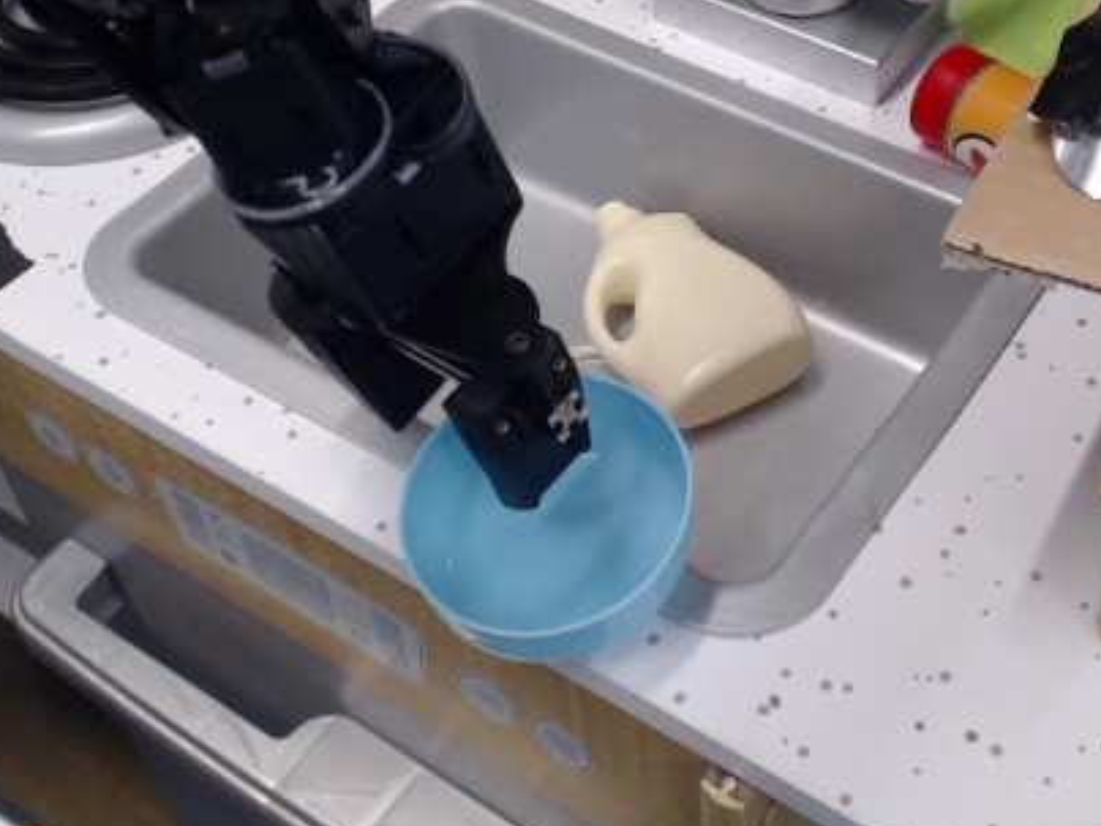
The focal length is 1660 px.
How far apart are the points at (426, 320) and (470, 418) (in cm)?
2.4
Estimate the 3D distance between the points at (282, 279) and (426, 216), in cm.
6.3
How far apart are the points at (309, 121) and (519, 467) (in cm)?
10.1
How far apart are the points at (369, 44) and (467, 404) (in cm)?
8.4
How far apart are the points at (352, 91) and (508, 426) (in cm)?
8.4
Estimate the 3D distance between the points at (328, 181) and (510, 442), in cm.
7.8
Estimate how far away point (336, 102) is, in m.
0.34
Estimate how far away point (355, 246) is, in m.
0.35
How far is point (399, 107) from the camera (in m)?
0.35
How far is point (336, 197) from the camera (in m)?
0.34
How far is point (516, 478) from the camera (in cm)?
39.6
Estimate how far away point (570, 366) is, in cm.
39.1
